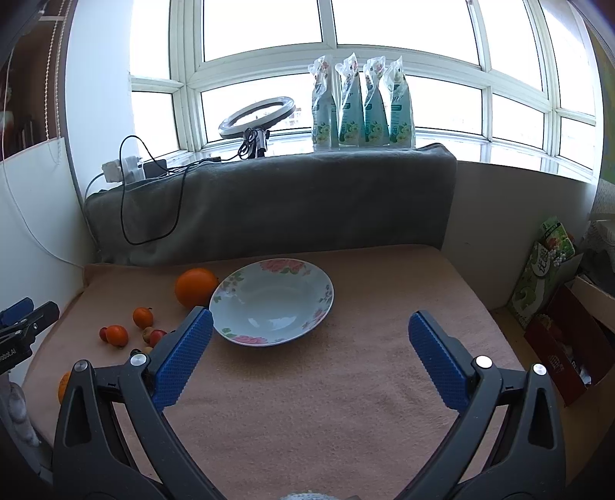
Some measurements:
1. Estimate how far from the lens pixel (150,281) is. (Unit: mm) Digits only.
415
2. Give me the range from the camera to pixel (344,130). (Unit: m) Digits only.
0.505
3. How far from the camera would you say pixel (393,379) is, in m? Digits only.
0.216
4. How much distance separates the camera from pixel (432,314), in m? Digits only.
0.291
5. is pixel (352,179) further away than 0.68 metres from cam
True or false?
false
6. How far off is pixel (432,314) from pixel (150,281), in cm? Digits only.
52.3
